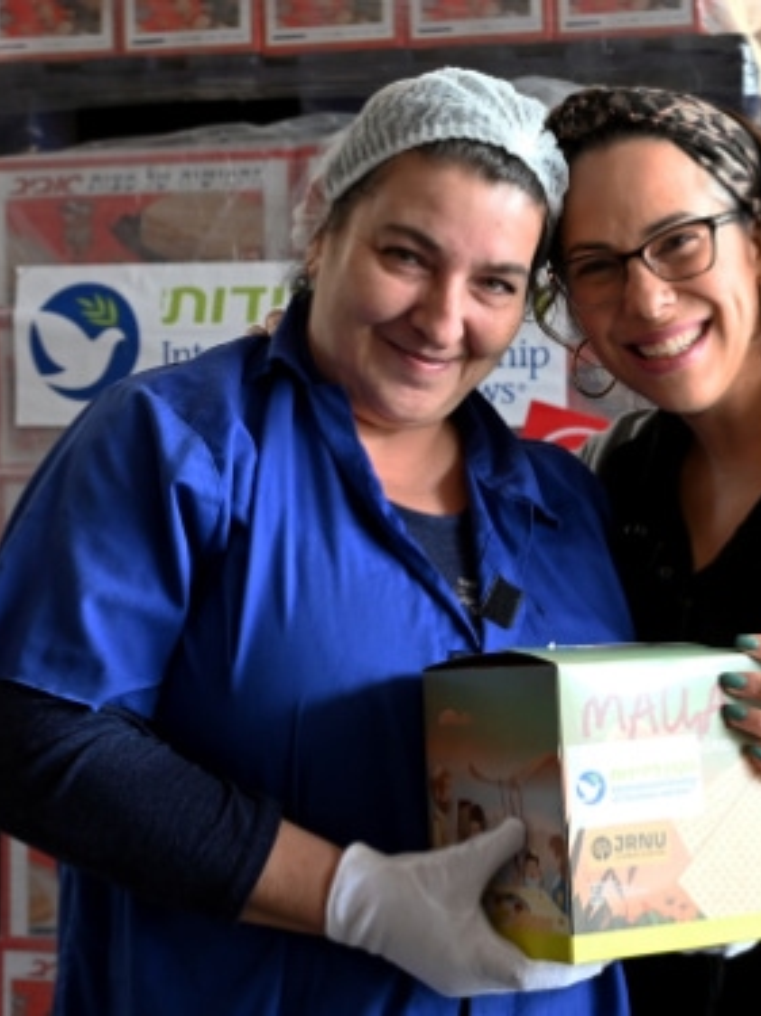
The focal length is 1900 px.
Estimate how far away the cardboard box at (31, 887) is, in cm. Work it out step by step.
Edge pixels: (20, 841), (19, 938)
Physical size ~ 16.0 cm
Size in pixels = sqrt((20 - 19)**2 + (938 - 841)**2) = 97 px
Depth = focal length * physical size / size in pixels = 1900 * 16.0 / 97 = 313.4 cm
